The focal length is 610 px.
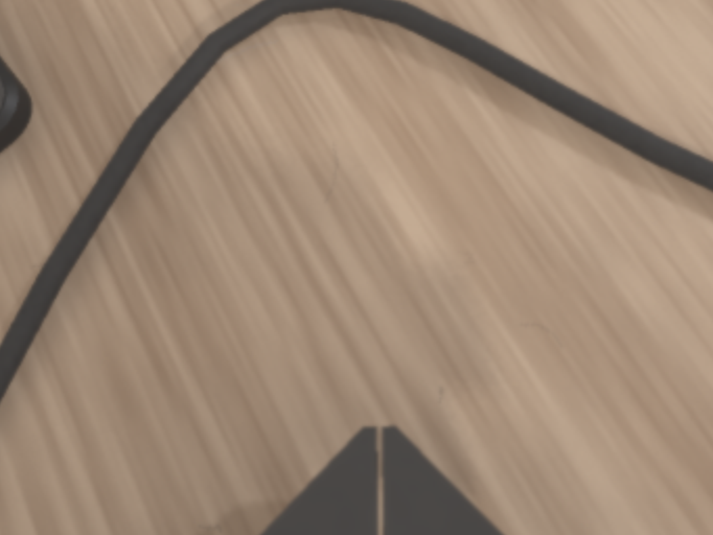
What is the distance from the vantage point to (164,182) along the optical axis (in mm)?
134

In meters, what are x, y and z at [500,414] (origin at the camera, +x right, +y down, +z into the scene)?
(0.027, 0.027, 0.112)

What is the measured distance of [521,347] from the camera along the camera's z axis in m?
0.115

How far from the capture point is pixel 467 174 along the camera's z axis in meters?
0.126

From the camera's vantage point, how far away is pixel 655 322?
0.371 feet

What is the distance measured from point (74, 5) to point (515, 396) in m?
0.136

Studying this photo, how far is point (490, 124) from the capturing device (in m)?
0.128

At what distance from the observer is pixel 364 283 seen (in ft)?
0.401

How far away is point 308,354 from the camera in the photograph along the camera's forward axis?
0.120 meters

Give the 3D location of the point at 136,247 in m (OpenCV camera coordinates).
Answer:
(-0.046, -0.004, 0.130)

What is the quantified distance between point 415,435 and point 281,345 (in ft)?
0.102

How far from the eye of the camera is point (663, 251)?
116mm

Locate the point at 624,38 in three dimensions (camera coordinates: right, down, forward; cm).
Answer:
(5.8, -4.9, 12.9)

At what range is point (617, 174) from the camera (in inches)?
4.79
